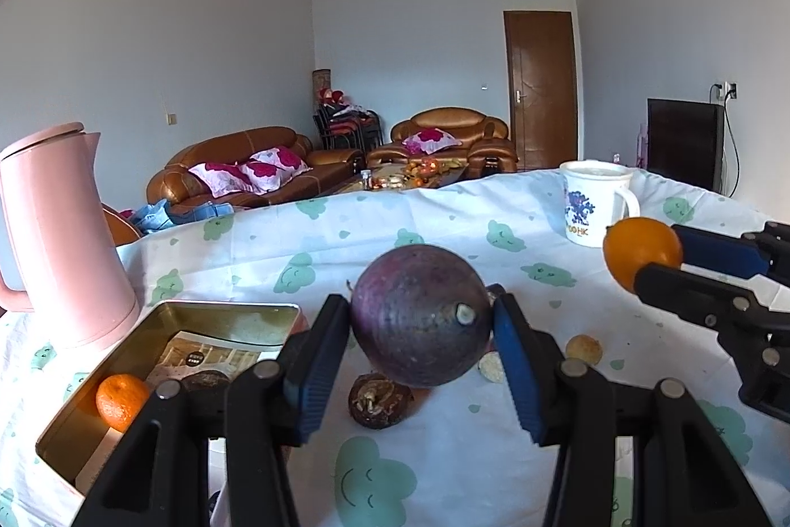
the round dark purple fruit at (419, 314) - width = 1.8 inches
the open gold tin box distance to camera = 9.7 inches
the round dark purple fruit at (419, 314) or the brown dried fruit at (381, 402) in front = the round dark purple fruit
